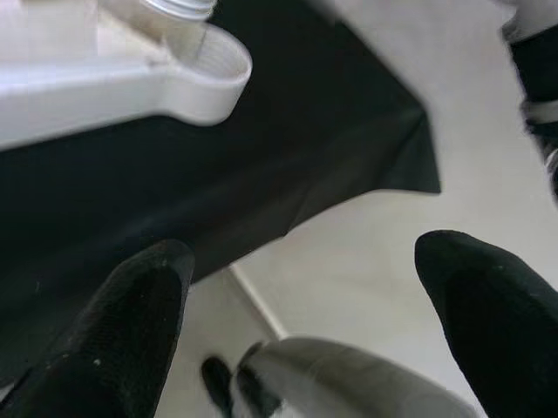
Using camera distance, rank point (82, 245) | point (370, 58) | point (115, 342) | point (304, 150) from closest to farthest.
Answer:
point (115, 342), point (82, 245), point (304, 150), point (370, 58)

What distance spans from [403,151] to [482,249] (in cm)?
38.8

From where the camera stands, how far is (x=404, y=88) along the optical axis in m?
0.419

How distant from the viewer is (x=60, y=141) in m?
0.177

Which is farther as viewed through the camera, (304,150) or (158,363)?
(304,150)

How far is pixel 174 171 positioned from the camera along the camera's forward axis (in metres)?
0.203

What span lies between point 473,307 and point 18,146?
0.638ft

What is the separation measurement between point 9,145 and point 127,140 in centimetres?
5.4

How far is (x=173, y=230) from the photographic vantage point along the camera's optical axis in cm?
19.3

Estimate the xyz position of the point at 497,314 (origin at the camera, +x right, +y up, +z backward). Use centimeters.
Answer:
(4.0, -2.0, -6.8)

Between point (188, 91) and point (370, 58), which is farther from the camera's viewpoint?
point (370, 58)

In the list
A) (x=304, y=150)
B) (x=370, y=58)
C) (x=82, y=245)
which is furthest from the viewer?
(x=370, y=58)

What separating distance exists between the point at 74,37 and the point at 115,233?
0.324 ft

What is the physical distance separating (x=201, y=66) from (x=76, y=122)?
3.02 inches

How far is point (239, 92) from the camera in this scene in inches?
8.95

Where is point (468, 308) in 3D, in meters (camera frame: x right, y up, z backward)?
(0.039, -0.021, -0.076)

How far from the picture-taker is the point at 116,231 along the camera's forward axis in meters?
0.172

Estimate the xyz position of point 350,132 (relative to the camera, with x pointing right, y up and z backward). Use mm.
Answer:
(57, 68, -314)

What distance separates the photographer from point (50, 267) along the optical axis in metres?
0.151

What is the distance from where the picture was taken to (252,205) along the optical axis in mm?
243

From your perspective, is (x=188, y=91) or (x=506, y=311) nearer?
(x=506, y=311)

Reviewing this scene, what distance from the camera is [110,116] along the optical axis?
0.189 m

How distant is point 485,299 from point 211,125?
0.199m
